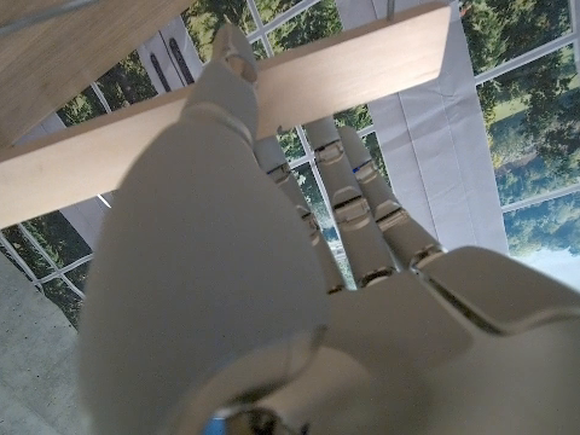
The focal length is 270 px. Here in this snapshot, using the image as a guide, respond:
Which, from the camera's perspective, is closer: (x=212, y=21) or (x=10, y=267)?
(x=212, y=21)

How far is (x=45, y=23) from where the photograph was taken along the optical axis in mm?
317

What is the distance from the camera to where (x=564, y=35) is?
38.1cm

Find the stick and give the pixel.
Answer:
(148, 133)

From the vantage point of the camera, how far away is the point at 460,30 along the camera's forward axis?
399mm

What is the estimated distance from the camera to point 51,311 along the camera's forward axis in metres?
0.797

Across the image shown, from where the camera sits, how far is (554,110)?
406 millimetres

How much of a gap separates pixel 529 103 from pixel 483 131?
6.3cm

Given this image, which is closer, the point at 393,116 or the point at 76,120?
the point at 393,116

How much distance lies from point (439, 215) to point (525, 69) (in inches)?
8.86

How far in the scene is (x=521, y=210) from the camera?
458mm

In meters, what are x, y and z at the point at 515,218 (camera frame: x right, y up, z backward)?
(0.384, -0.001, -0.464)

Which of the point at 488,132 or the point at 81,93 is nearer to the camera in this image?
the point at 488,132

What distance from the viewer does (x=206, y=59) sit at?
467mm

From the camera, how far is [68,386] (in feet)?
2.662

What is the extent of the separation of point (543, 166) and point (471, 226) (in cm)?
12.7

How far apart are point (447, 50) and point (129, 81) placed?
21.30 inches

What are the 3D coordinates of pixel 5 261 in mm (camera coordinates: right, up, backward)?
(-811, -116, -753)
